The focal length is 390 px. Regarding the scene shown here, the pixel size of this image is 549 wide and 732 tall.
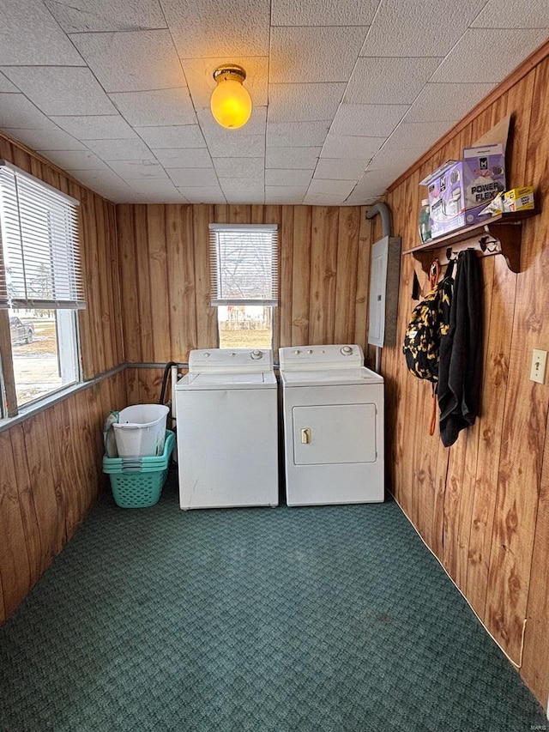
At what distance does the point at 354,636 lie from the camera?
1.64 meters

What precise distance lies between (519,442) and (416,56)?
4.57 feet

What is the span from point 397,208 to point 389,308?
673 millimetres

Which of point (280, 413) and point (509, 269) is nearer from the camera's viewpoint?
point (509, 269)

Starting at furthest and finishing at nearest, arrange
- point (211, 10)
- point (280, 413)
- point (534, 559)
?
point (280, 413) → point (534, 559) → point (211, 10)

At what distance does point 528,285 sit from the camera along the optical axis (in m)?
1.38

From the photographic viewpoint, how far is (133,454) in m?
2.66

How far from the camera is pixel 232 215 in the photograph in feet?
10.3

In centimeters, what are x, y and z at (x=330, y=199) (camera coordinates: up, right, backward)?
(127, 43, -295)

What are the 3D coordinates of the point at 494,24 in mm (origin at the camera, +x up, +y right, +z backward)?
(1005, 648, -1141)

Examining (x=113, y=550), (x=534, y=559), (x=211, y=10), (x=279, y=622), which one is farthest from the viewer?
(x=113, y=550)

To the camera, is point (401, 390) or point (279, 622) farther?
point (401, 390)

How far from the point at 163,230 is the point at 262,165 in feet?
4.02

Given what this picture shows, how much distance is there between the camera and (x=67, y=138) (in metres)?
1.87

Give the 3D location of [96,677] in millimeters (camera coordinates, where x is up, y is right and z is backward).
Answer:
(-1172, -670, -1458)

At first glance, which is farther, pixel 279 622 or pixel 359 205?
pixel 359 205

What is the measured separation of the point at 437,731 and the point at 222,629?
0.86 m

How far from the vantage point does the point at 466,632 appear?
1644 millimetres

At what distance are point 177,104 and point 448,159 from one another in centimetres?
130

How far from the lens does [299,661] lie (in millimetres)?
1524

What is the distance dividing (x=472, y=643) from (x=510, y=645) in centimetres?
15

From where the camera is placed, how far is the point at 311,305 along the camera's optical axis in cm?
327

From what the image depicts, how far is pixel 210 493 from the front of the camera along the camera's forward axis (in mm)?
2643
